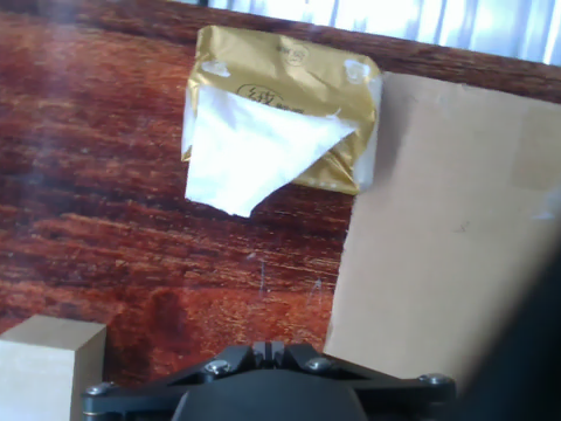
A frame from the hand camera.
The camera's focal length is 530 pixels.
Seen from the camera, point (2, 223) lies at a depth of 40.4 centimetres.
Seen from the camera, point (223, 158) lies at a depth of 35.9 centimetres.
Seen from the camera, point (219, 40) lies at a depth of 35.3 centimetres.
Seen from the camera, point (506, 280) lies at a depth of 39.9 centimetres.
